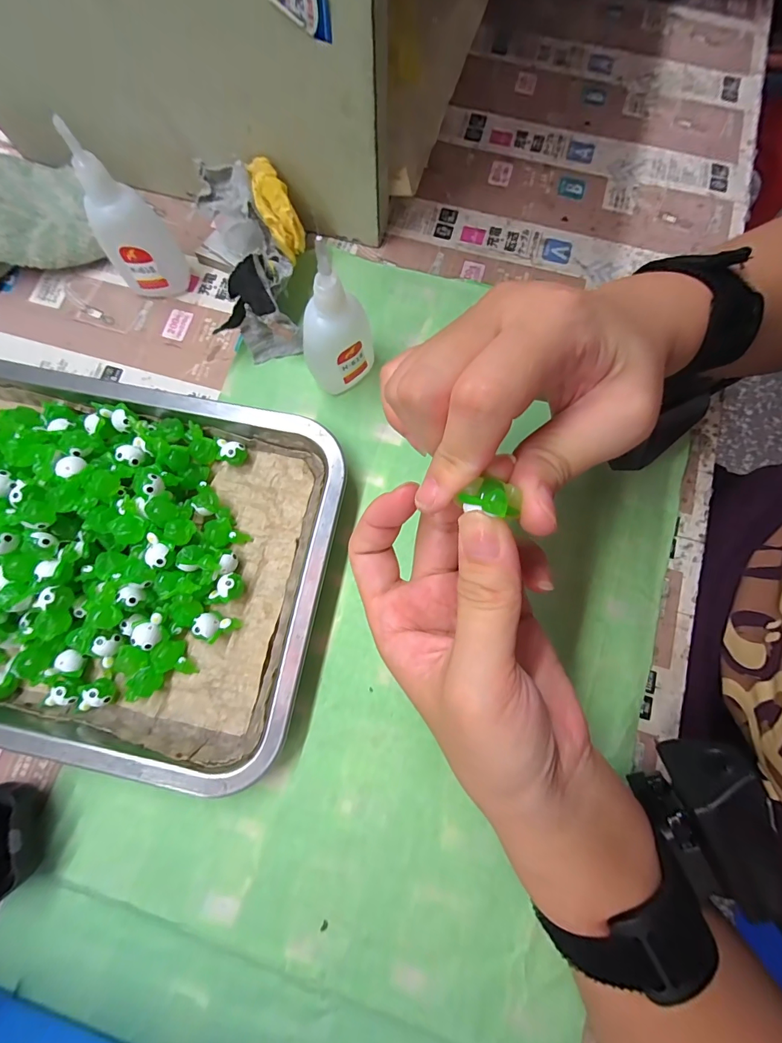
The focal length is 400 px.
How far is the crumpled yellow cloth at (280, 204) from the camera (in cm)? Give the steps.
Opposite edges: (251, 159), (300, 255)
Real span ≈ 6.8 cm
Span in the image = √((300 − 251)² + (255 − 159)²) = 108 px
Depth = focal length × real span ÷ span in the image = 400 × 6.8 ÷ 108 = 25.2 cm
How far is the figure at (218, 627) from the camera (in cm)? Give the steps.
Opposite edges: (191, 627), (239, 627)
Real span ≈ 2.8 cm
Span in the image = 239 − 191 = 48 px
Depth = focal length × real span ÷ span in the image = 400 × 2.8 ÷ 48 = 23.3 cm
